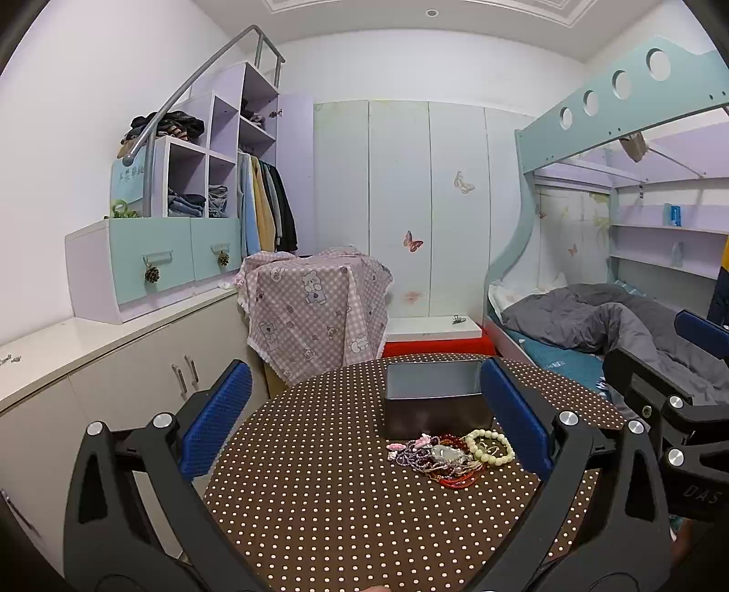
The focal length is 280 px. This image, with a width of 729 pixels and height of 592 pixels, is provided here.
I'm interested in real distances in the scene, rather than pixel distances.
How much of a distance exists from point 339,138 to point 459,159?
787 millimetres

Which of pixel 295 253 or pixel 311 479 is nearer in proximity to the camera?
pixel 311 479

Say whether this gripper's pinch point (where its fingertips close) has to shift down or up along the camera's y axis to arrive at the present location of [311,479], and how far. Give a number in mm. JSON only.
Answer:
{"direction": "down", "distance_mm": 181}

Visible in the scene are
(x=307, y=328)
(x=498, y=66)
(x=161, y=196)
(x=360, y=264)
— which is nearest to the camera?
(x=161, y=196)

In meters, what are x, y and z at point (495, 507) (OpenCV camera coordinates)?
(0.126, 0.220, 0.186)

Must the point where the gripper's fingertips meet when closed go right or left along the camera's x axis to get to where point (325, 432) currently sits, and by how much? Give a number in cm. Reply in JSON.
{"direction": "left", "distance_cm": 5.4}

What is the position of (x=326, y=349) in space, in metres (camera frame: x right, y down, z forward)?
(-0.157, 0.274, 1.098)

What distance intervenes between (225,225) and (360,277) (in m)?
0.638

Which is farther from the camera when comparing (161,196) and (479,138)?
(479,138)

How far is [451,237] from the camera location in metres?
1.720

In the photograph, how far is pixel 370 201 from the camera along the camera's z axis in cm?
172.4

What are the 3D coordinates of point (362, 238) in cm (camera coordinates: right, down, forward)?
(-1.8, -26.9, 176.8)

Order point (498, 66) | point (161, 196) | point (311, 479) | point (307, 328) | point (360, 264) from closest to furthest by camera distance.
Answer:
point (311, 479)
point (161, 196)
point (307, 328)
point (360, 264)
point (498, 66)

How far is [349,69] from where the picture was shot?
1578 mm

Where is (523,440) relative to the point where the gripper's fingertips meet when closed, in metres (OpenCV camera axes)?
(0.049, 0.015, -0.063)

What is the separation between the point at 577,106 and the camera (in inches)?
32.21

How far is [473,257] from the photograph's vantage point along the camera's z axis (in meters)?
1.727

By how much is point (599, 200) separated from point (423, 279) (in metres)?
1.556

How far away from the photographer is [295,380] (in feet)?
3.707

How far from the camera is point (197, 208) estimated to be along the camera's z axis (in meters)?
0.933

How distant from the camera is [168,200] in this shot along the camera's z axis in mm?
759

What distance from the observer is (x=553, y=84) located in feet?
4.683

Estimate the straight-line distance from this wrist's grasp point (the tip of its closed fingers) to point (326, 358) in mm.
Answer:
1021

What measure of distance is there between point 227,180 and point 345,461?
130.5cm

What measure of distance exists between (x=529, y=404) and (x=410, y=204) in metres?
1.731

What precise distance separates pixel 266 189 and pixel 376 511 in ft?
4.828

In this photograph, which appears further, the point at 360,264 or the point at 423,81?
the point at 423,81
